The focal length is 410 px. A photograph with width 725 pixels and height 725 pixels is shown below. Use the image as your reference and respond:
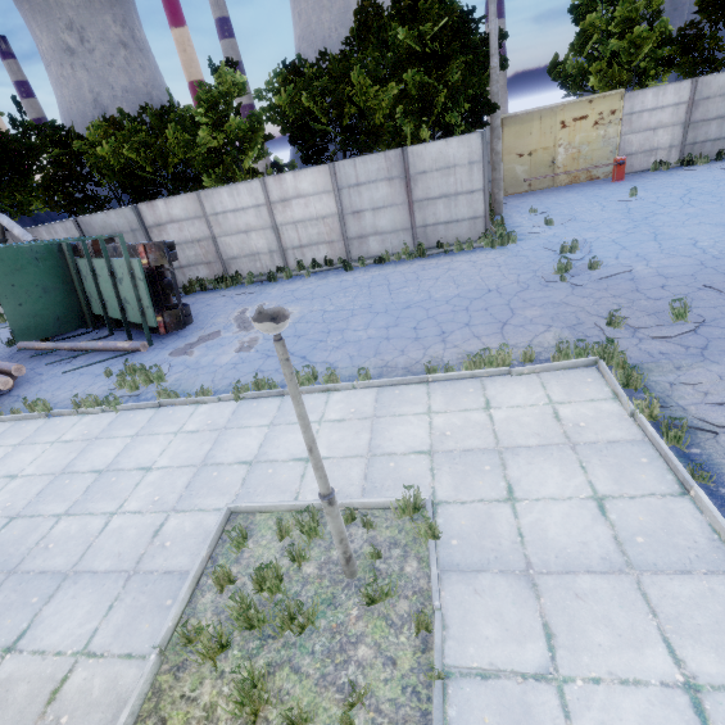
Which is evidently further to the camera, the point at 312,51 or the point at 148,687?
the point at 312,51

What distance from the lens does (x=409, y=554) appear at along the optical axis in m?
4.90

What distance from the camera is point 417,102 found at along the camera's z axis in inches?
636

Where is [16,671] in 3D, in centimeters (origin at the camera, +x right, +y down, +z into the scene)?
(-389, 346, 448)

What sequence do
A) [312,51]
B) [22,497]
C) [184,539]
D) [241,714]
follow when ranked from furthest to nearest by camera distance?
1. [312,51]
2. [22,497]
3. [184,539]
4. [241,714]

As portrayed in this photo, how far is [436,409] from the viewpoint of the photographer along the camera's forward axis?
287 inches

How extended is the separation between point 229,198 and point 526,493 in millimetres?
15587

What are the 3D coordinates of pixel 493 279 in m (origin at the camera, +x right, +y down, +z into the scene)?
(3.88, -2.48, 12.34)

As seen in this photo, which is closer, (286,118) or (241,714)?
(241,714)

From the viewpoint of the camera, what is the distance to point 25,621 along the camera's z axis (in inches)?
197

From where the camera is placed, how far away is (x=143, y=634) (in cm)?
461

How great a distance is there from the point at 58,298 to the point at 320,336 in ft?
36.0

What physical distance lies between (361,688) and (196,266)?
57.4 ft

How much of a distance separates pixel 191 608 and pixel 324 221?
14.5 m

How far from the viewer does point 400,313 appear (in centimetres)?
1134

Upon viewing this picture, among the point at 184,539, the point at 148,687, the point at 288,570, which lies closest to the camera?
the point at 148,687

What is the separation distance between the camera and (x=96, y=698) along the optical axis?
410cm

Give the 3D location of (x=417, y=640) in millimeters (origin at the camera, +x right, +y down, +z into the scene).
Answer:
(544, 2768, 4065)

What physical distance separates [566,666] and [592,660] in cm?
24

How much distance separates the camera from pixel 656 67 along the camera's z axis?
24817 mm

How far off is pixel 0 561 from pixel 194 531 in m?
3.03

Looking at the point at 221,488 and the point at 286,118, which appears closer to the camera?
the point at 221,488

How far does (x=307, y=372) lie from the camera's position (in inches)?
343
